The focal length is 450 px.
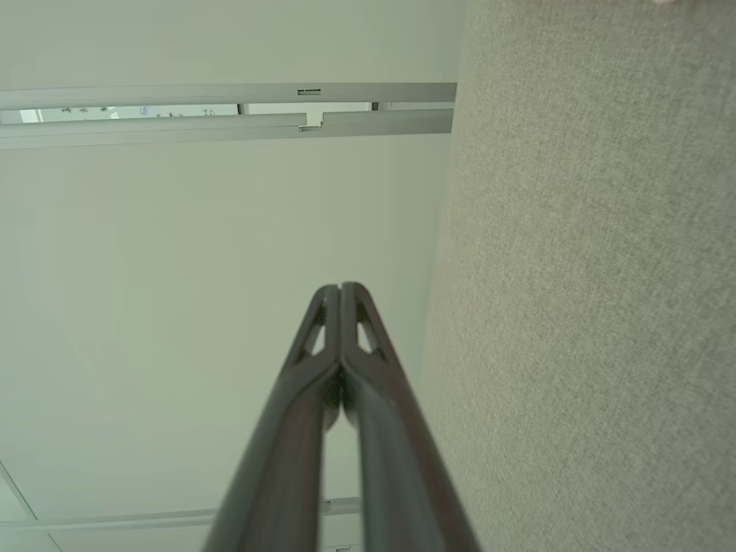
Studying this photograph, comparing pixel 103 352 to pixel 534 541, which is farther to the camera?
pixel 103 352

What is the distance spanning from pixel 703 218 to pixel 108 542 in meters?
1.480

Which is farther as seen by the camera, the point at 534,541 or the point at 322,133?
the point at 322,133

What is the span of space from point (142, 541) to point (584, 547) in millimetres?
1315

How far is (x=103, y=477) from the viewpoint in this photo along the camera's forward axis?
1012 millimetres

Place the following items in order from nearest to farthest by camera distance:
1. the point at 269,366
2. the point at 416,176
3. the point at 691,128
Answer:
1. the point at 691,128
2. the point at 416,176
3. the point at 269,366

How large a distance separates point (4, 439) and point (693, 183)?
1251 millimetres

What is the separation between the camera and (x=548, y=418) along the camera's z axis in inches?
9.64

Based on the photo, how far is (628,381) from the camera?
0.188 meters

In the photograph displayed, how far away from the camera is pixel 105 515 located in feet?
3.576

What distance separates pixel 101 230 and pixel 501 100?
66.7 centimetres

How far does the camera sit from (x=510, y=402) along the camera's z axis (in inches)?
11.30

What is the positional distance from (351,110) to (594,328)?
1.844ft

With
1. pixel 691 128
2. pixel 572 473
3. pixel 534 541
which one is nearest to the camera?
pixel 691 128

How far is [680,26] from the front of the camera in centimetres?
15.2

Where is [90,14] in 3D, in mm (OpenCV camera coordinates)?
(-370, -350, 540)

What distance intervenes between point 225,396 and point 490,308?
0.772 meters

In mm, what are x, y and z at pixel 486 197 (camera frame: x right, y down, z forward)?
(80, -53, 310)

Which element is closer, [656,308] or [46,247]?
[656,308]

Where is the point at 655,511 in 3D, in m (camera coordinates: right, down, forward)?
(0.109, 0.090, 0.179)

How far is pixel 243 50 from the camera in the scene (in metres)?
0.603

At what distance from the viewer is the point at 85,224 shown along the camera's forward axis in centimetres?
68.3

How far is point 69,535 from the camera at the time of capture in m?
1.113
